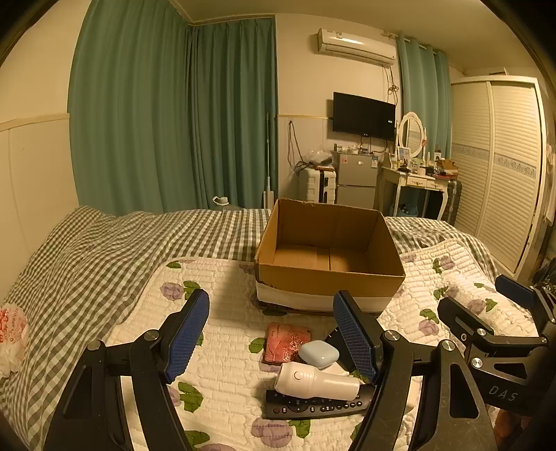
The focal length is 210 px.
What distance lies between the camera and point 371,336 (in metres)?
0.08

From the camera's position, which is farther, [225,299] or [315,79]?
[315,79]

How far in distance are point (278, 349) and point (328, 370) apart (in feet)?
0.25

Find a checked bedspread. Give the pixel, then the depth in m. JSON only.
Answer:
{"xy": [104, 250], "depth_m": 0.384}

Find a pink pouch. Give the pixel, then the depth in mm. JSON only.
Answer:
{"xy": [285, 342], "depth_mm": 283}

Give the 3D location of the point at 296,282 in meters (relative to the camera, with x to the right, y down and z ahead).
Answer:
(0.035, 0.059, 0.281)

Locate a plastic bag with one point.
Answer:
(10, 333)

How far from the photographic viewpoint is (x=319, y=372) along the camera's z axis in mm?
201

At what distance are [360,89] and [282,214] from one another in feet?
7.20

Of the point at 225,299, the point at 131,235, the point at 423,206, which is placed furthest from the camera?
the point at 423,206

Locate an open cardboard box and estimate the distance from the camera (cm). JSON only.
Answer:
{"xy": [330, 278], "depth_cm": 26.8}

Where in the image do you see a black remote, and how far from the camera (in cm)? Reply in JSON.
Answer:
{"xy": [313, 406], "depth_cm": 19.1}

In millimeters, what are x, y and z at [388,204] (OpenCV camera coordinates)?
(1262, -355, 2031)

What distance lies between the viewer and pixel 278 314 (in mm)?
336

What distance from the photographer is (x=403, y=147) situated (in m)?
1.84

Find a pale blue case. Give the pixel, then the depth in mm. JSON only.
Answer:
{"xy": [318, 353], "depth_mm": 245}

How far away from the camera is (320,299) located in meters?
0.29

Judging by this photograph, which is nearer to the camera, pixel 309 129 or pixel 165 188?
pixel 165 188

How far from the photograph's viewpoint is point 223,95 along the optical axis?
1.83 metres

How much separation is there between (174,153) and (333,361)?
74.97 inches

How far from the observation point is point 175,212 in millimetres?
639

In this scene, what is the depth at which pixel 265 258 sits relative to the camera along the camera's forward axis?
1.126 ft

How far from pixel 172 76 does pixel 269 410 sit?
7.068 feet
